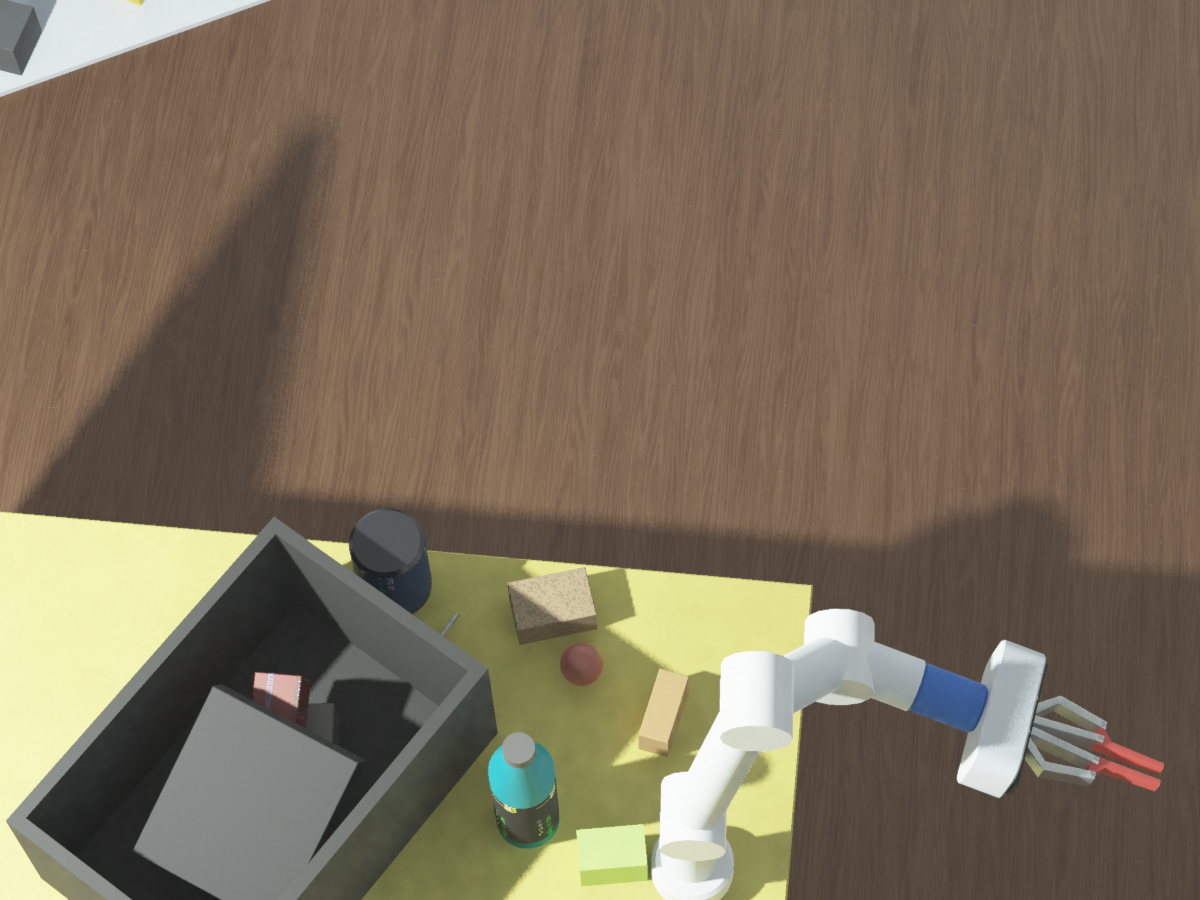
Guess how far the can seen at (392, 557) is from the lens. In metres, please.
2.85
Tell me how far it is between the box seen at (247, 800) and the can seen at (392, 557). In metres, please.
0.28
Quick one: depth of point (287, 759)? In metres, please.
2.73
Of the two, point (127, 56) and the box seen at (247, 800), which is closest to the camera?
box seen at (247, 800)
Please tell me the depth of the bottle seen at (524, 792) as seen from the camera. In metres, please.
2.70
how far away is point (385, 706) from the camera in this shot
In metres, please.
2.89
Which is farther out, point (1100, 874) or point (296, 549)?
point (1100, 874)
